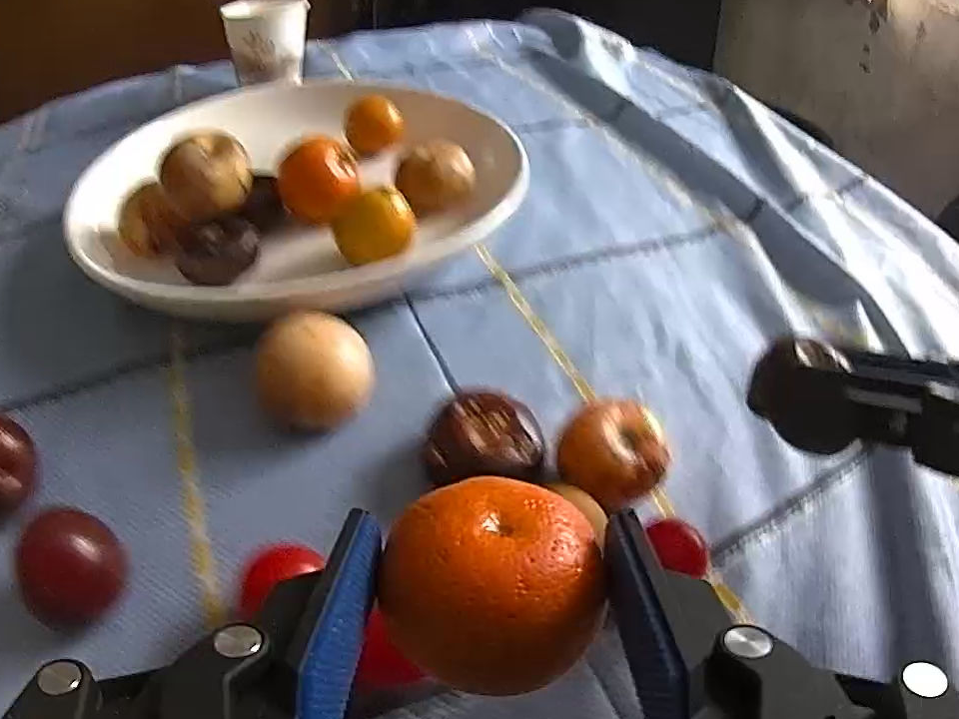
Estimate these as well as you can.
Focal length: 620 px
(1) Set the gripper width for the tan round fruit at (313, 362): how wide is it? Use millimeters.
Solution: Approximately 43 millimeters
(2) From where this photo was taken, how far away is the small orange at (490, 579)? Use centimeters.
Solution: Approximately 10.3 centimeters
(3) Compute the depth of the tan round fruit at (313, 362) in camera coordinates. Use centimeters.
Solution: Approximately 20.8 centimeters
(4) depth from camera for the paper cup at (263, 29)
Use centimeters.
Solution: Approximately 40.2 centimeters
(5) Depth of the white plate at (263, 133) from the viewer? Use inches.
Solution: Approximately 14.9 inches
